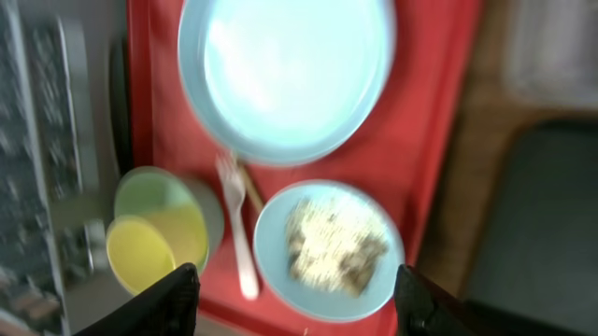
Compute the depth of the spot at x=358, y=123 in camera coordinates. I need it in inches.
8.9
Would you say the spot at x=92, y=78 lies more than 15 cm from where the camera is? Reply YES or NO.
YES
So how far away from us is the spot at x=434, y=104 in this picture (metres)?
0.226
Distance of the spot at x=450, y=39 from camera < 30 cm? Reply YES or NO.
YES
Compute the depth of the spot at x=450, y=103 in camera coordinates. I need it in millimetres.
212
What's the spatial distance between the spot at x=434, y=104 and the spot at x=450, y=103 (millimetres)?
15
